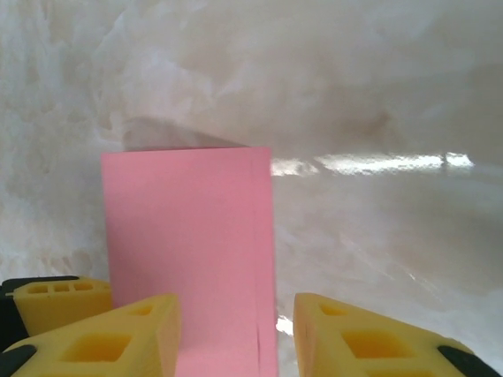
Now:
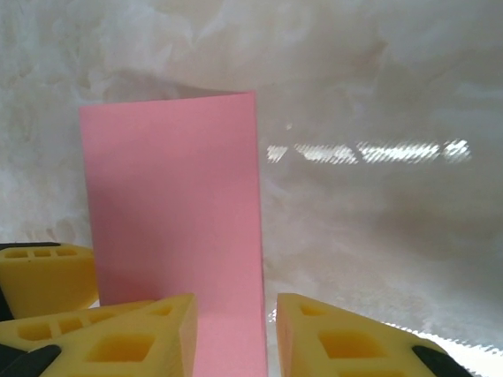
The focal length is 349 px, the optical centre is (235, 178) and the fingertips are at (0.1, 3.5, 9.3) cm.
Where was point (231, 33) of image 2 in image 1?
[248, 94]
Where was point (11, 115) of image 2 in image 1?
[30, 147]
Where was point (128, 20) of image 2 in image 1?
[151, 72]
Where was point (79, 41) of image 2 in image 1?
[101, 85]
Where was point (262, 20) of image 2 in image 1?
[277, 85]
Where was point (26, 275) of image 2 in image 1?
[46, 311]
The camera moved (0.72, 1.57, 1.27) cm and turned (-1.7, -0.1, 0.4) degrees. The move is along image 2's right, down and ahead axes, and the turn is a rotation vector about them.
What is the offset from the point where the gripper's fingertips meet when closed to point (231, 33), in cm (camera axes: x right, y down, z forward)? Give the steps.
Match in image 1: (248, 94)
Lens distortion: small
Corrected for the turn = (248, 94) rotated by (1.7, 0.1, -0.4) degrees = (248, 83)
Shift in y = 83 − 33 = 50 px
Pixels from centre = 83 − 178 = -95 px
Depth = (focal length × move down − pixels from centre × move ahead) ÷ shift = (349 × 1.57 − (-95) × 1.27) ÷ 50 = (547.93 − (-120.65)) ÷ 50 = 668.58 ÷ 50 = 13.4 cm
Right of the camera = (x − centre x) × depth ÷ focal length = (231 − 235) × 13.4 ÷ 349 = -0.2 cm
Down from the camera = (y − centre y) × depth ÷ focal length = (33 − 178) × 13.4 ÷ 349 = -5.6 cm
Offset = (right, down, depth) − fingertips = (-0.2, -5.6, 13.4) − (0.1, 3.5, 9.3) = (-0.3, -9.1, 4.1) cm
Would the fingertips close on that exact spot? no
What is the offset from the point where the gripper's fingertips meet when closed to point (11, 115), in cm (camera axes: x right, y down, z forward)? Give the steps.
Match in image 1: (30, 147)
Lens distortion: small
Corrected for the turn = (30, 147) rotated by (1.7, 0.1, -0.4) degrees = (30, 138)
Shift in y = 138 − 115 = 23 px
Pixels from centre = 138 − 178 = -40 px
Depth = (focal length × move down − pixels from centre × move ahead) ÷ shift = (349 × 1.57 − (-40) × 1.27) ÷ 23 = (547.93 − (-50.8)) ÷ 23 = 598.73 ÷ 23 = 26.0 cm
Right of the camera ≈ -17.0 cm
Down from the camera ≈ -4.8 cm
Offset = (right, down, depth) − fingertips = (-17.0, -4.8, 26.0) − (0.1, 3.5, 9.3) = (-17.1, -8.3, 16.7) cm
Would the fingertips close on that exact spot? no
